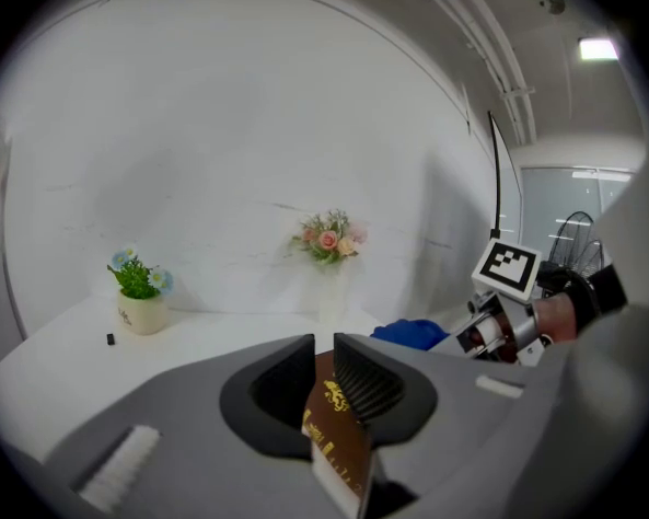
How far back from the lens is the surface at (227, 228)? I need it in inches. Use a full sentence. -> The surface at (227, 228) appears at a camera distance of 14.3 inches.
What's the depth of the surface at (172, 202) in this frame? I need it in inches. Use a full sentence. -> The range from the camera to the surface at (172, 202) is 11.5 inches.
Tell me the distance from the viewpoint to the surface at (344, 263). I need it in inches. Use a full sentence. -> The range from the camera to the surface at (344, 263) is 16.7 inches.
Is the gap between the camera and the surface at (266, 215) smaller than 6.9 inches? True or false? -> False.
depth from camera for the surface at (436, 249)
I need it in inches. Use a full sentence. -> The surface at (436, 249) is at a depth of 29.9 inches.
